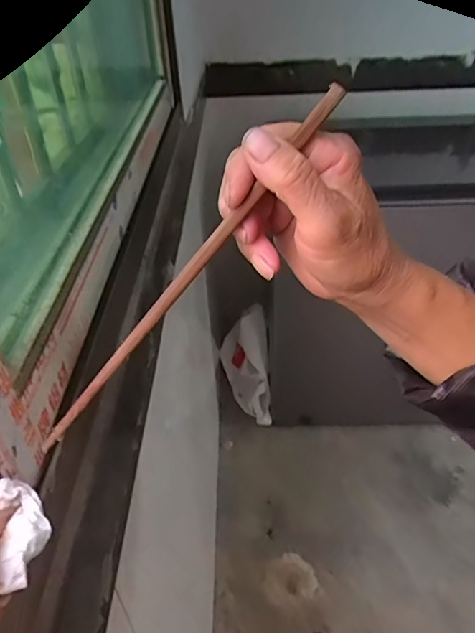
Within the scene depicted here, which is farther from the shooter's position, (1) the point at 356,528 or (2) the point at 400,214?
(1) the point at 356,528

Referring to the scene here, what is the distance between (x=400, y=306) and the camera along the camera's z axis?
0.887ft

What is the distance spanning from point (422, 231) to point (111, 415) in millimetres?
955

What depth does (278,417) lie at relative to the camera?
1512mm

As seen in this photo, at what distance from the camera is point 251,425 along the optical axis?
60.12 inches

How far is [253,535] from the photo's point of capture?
1.272 meters

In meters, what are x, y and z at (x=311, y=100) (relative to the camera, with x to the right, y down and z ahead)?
(0.219, -0.644, 1.457)

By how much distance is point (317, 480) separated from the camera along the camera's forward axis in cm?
140.5

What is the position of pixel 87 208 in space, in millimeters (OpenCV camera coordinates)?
(-142, -102, 463)

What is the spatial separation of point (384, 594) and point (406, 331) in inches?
43.30

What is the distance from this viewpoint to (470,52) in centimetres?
122.4

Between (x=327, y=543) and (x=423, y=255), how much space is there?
77.6 cm

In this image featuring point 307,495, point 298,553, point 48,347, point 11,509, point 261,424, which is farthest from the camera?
point 261,424

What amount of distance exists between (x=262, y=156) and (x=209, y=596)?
1.175m

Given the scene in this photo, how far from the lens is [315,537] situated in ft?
4.193

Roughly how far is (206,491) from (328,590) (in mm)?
379

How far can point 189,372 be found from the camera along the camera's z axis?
1.326 metres

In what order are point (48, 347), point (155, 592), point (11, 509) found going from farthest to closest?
point (155, 592) > point (48, 347) > point (11, 509)

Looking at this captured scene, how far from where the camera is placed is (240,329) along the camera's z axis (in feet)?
5.123

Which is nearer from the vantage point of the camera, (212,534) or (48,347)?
(48,347)

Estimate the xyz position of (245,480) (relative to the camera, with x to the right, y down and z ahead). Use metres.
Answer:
(0.022, 0.469, 1.400)

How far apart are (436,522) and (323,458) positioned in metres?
0.336

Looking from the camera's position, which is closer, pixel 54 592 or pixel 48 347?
pixel 54 592
